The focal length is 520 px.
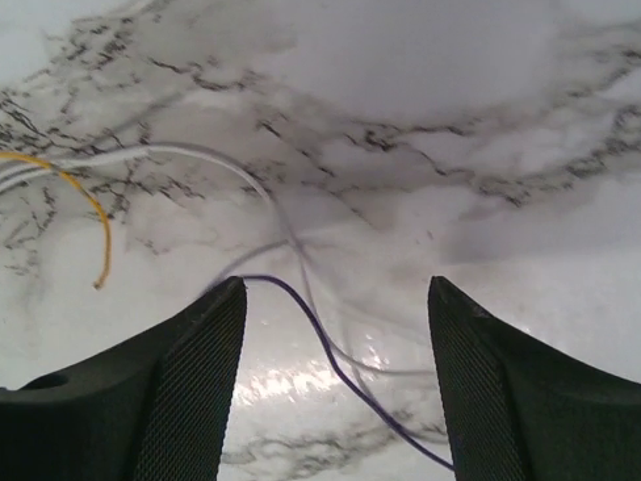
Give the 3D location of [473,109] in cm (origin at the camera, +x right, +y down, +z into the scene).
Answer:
(4.4, -3.7, 14.4)

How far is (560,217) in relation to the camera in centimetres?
15.0

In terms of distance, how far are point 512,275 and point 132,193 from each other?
0.410 ft

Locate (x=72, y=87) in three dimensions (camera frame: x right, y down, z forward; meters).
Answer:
(-0.077, -0.048, 0.163)

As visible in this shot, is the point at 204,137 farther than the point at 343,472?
No

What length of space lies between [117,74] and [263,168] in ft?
0.174

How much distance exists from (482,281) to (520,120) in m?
0.051

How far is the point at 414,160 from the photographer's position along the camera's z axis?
152mm

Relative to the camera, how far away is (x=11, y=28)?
16.0 cm

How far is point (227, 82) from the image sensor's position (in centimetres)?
15.4

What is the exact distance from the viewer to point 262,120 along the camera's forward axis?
156 millimetres

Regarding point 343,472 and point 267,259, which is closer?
point 267,259

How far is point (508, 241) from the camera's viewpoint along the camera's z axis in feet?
0.508

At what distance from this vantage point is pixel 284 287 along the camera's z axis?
0.173 m

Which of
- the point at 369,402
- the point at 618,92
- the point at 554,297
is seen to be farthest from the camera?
the point at 369,402

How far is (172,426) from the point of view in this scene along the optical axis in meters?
0.087

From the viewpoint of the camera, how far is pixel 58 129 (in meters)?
0.169

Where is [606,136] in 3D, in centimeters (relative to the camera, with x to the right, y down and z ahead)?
(8.1, -2.9, 14.0)

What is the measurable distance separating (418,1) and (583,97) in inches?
2.09

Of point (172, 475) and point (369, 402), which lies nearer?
point (172, 475)

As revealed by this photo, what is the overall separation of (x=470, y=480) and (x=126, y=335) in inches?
5.28

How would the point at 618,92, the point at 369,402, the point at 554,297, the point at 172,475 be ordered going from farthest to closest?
1. the point at 369,402
2. the point at 554,297
3. the point at 618,92
4. the point at 172,475

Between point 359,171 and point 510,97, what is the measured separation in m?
0.048
